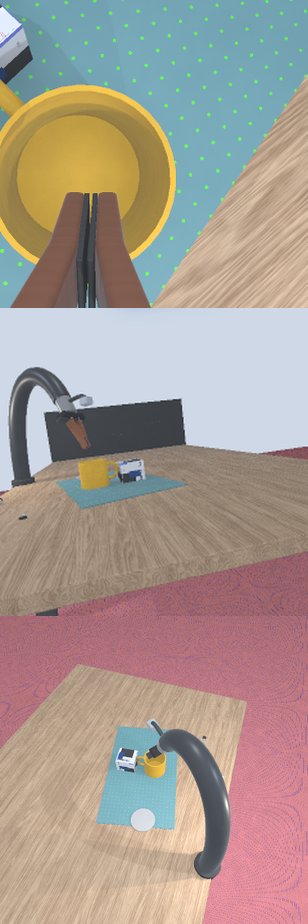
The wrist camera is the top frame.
Q1. distance camera the mug seen at (76, 158)
A1. 253 millimeters.

Q2. distance camera the spot at pixel (181, 156)
A2. 275 millimeters.

Q3. distance camera the spot at pixel (261, 193)
A3. 291 millimeters.

Q4. distance camera the spot at pixel (241, 86)
A4. 289 millimeters.

